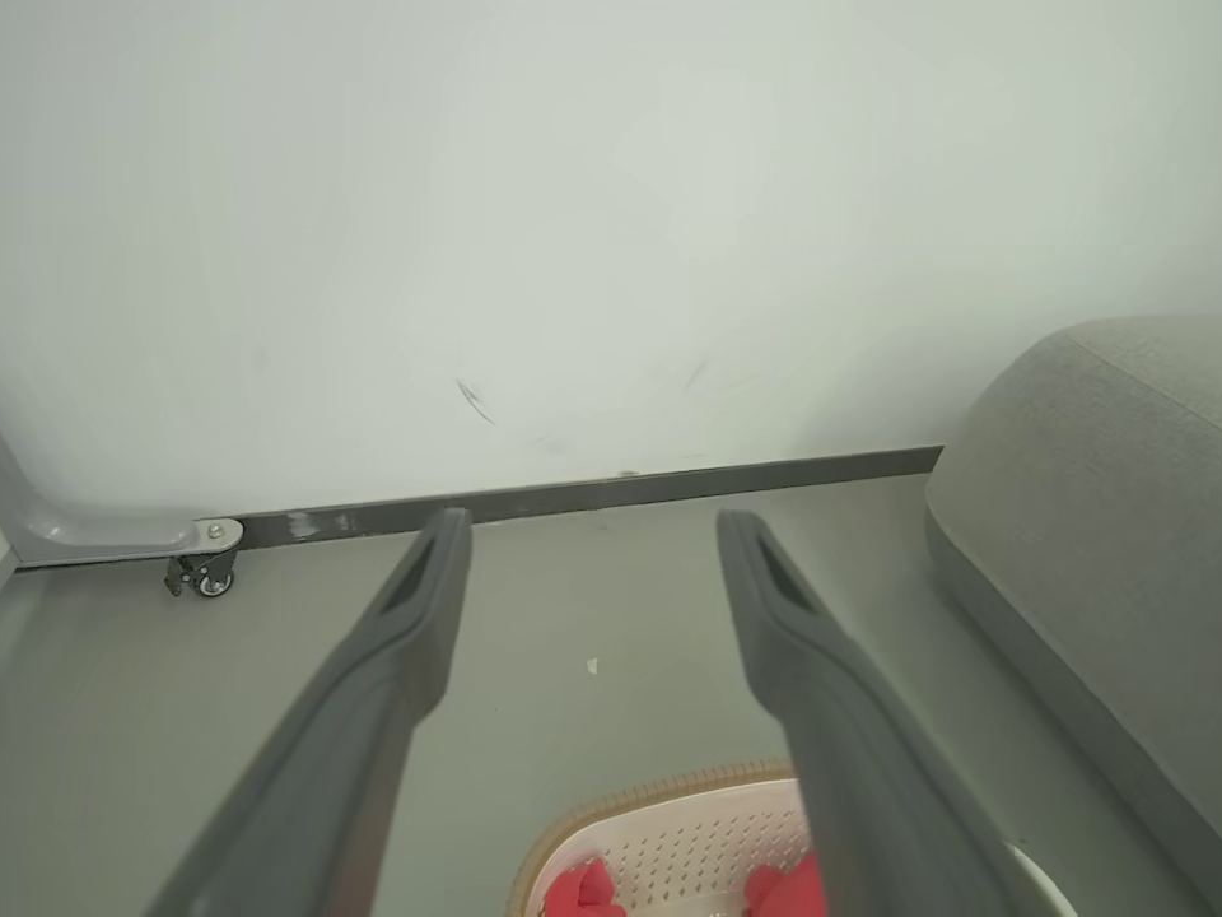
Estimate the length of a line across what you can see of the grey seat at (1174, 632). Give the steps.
Real span: about 43.4 cm
Edge pixels: (1174, 319), (1174, 859)
Span in pixels = 859 - 319 = 540 px
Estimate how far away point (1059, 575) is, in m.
0.51
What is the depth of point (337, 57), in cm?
46.7
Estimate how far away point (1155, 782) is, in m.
0.45
